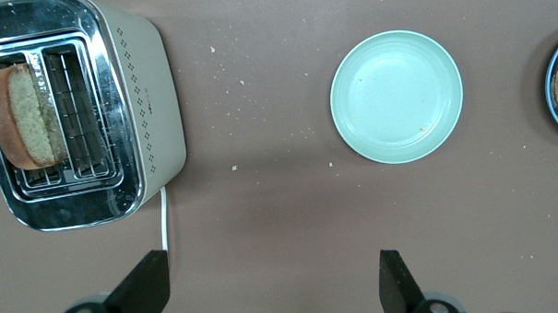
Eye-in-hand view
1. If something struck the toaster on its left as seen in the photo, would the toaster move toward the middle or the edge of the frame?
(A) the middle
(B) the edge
A
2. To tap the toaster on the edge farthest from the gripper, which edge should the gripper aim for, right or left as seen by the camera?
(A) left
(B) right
A
